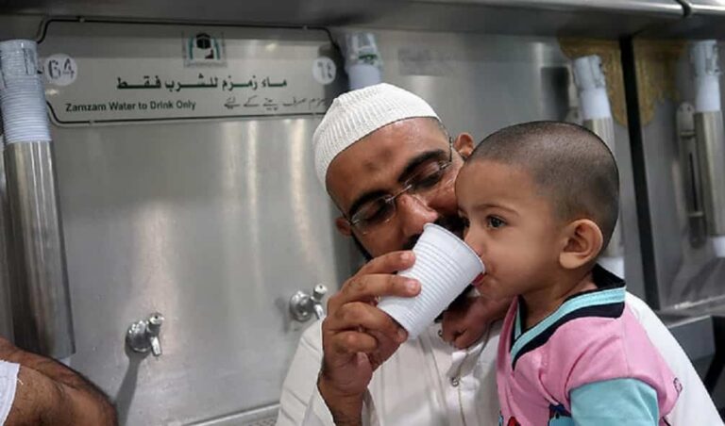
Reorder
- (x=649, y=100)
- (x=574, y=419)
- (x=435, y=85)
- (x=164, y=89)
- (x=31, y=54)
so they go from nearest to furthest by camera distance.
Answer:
(x=574, y=419) → (x=31, y=54) → (x=164, y=89) → (x=435, y=85) → (x=649, y=100)

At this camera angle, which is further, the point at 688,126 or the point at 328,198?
the point at 688,126

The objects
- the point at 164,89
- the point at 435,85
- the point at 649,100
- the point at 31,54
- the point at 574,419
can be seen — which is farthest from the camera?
the point at 649,100

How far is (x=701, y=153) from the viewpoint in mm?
2014

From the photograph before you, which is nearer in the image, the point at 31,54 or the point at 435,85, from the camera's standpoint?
the point at 31,54

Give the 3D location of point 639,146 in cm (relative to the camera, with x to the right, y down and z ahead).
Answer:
(81, -19, 203)

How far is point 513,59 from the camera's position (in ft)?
6.11

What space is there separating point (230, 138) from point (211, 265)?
0.88ft

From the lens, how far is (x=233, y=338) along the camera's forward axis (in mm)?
1442

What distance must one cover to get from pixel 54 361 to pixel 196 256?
0.37 metres

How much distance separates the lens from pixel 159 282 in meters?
1.37

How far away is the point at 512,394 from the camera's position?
86 cm

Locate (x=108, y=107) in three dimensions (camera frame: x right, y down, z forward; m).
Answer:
(-0.48, -0.20, 1.33)

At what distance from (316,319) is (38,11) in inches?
32.3

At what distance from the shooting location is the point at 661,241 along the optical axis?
2.04m

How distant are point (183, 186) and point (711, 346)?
1456mm

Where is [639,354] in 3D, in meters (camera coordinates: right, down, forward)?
(0.29, 0.15, 0.74)

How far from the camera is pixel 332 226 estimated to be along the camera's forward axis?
5.16ft

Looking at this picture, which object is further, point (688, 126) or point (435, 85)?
point (688, 126)

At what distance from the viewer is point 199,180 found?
1423 millimetres

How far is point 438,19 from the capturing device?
5.34 ft

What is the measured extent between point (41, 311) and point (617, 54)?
1.66 metres

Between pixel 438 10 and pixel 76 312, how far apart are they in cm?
98
